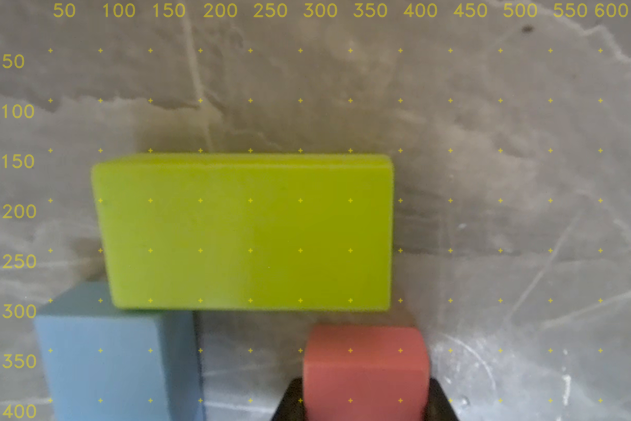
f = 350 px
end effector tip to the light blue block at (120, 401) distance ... 5.8 centimeters
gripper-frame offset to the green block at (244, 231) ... Left by 2.3 centimeters, up by 5.0 centimeters, back by 0.0 centimeters
